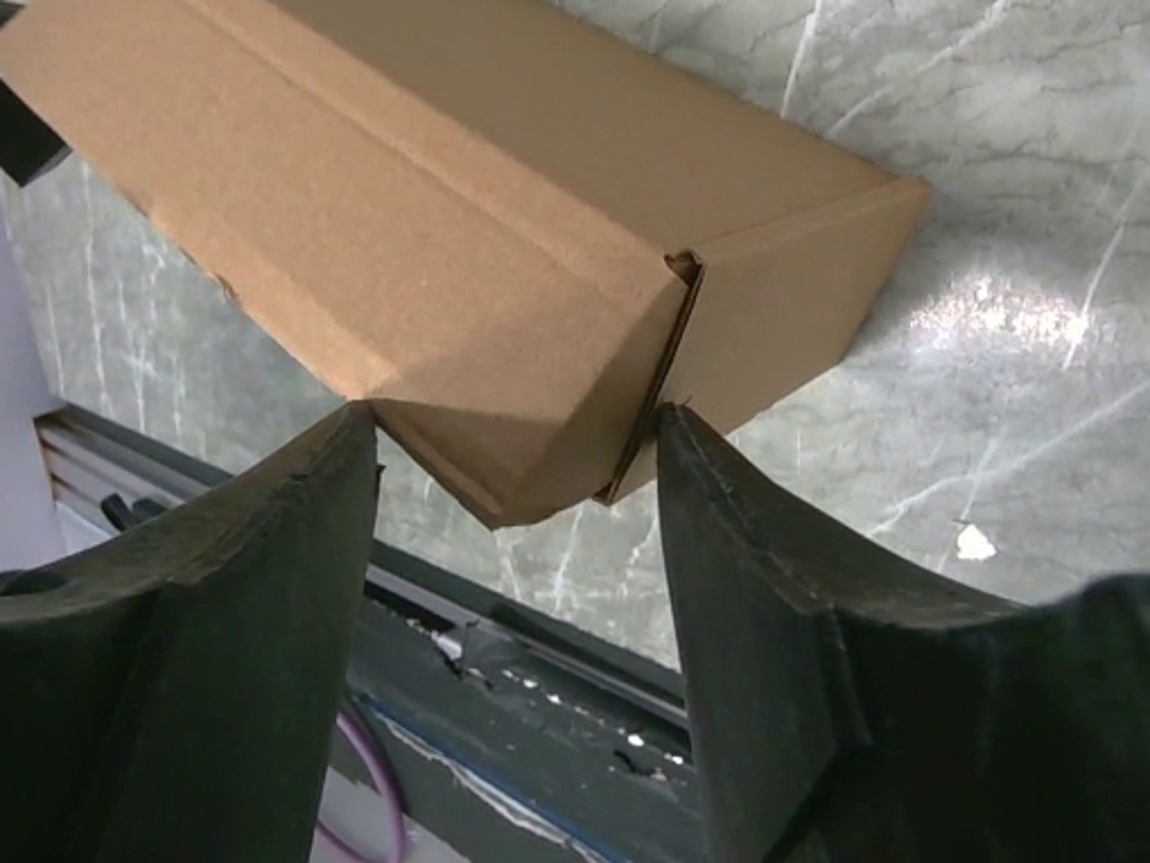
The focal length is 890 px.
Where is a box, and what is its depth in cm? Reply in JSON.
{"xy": [523, 236], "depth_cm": 14.3}
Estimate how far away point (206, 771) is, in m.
0.07
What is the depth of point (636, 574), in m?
0.29
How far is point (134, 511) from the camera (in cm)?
59.6
